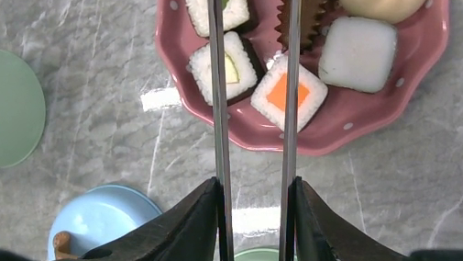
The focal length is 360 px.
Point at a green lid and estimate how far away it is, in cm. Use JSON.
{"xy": [5, 95], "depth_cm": 27.7}
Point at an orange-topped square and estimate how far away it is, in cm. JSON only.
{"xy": [276, 97], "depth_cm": 23.3}
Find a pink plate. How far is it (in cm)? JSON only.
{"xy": [349, 114], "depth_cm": 24.4}
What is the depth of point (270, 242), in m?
0.275
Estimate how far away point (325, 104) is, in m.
0.247
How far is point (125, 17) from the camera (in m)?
0.289
